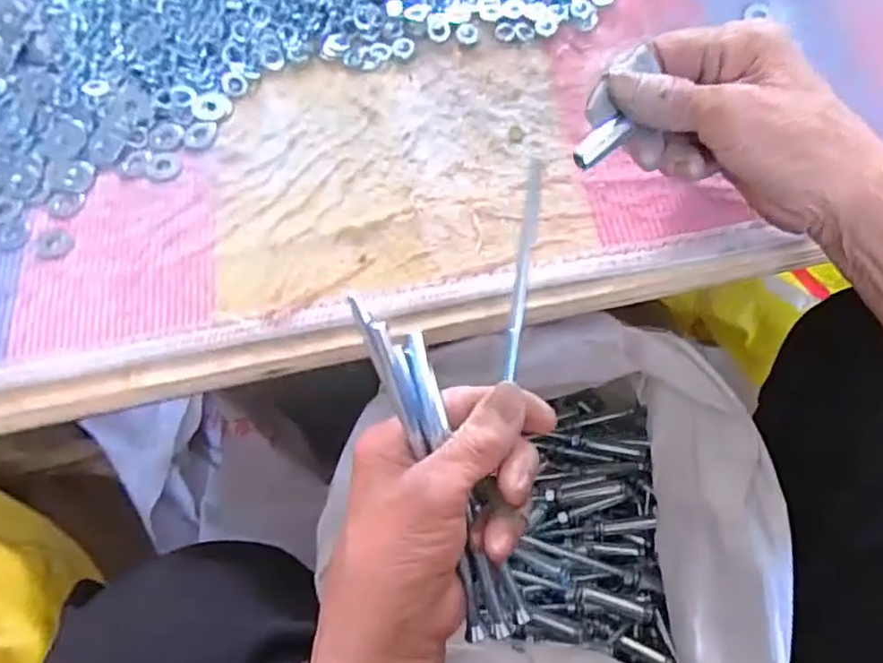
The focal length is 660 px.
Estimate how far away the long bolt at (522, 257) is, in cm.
30.0
